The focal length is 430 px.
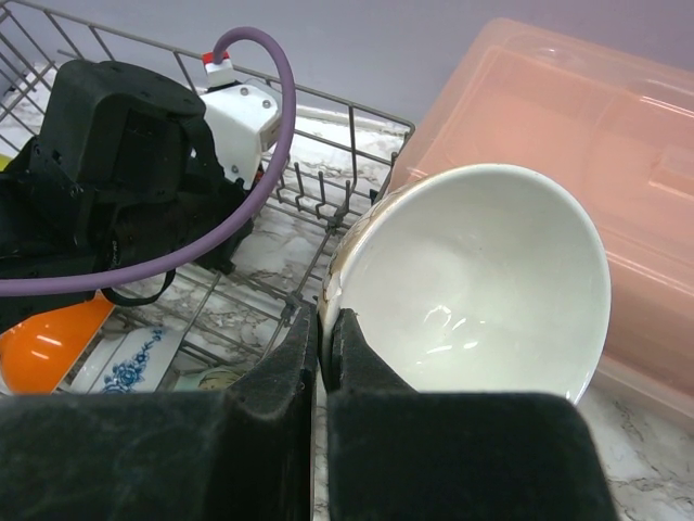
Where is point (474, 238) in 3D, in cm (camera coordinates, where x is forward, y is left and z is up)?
(17.7, -5.2, 1.1)

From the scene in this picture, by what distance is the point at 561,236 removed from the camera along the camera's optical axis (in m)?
0.16

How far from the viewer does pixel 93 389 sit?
32.6cm

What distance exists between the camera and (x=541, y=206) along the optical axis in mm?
157

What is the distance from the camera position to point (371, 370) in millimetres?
89

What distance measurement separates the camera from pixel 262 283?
0.49m

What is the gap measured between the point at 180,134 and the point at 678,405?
0.40 m

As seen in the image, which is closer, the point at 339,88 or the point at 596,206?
the point at 596,206

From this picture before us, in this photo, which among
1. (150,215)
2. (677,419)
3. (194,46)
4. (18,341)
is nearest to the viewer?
(150,215)

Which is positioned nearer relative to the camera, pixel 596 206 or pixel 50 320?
pixel 596 206

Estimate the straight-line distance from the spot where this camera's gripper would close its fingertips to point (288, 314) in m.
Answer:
0.30

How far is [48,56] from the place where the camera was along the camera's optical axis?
0.64 meters

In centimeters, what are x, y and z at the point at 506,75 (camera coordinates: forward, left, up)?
(32.9, -12.2, 14.7)

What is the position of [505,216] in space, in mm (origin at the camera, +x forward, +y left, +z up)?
(166, -61, 18)

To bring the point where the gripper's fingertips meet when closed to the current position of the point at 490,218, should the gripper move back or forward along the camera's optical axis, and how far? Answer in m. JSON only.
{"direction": "forward", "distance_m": 0.020}

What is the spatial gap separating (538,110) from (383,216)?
0.789 ft

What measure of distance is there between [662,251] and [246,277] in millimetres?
396

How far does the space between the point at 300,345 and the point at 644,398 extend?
40.6 cm

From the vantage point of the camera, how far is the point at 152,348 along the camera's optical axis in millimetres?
347

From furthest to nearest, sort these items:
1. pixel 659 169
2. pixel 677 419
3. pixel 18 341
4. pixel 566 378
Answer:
pixel 677 419, pixel 18 341, pixel 659 169, pixel 566 378

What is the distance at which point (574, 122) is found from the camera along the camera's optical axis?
307 mm

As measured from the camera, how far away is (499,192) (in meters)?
0.16

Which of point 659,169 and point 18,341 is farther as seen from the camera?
point 18,341

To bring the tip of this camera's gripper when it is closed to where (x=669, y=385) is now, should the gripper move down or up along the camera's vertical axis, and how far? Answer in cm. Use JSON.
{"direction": "down", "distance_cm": 7.4}

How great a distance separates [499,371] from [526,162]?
6.83 inches

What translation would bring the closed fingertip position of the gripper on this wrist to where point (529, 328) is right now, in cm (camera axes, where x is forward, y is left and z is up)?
(3.1, -8.2, -0.8)

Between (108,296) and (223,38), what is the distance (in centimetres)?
24.1
